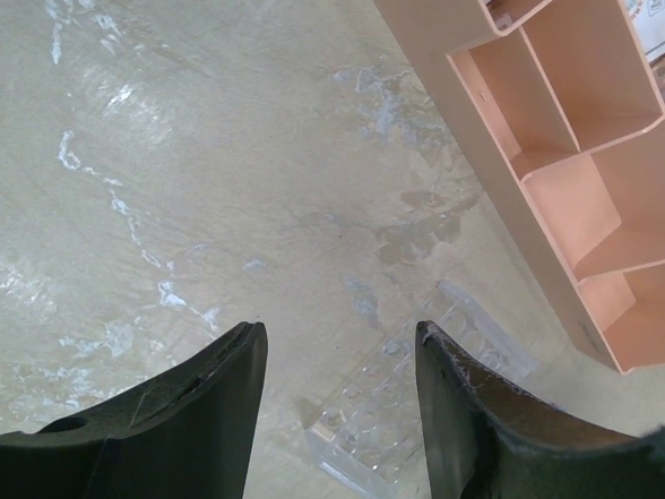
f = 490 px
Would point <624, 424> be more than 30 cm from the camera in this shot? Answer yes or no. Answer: yes
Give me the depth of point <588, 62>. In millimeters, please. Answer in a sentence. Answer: Relative to the camera, point <588, 62> sits at a depth of 244 mm.
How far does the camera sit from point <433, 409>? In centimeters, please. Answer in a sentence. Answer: The distance from the camera to point <433, 409> is 11.0 cm.
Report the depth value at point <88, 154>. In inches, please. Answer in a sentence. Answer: From where the picture was taken, point <88, 154> is about 9.8 in away.
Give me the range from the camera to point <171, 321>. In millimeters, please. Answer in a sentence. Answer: The estimated depth of point <171, 321> from the camera is 276 mm.
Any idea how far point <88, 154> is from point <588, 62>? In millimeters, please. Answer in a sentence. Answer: Taking depth into account, point <88, 154> and point <588, 62> are 260 mm apart.
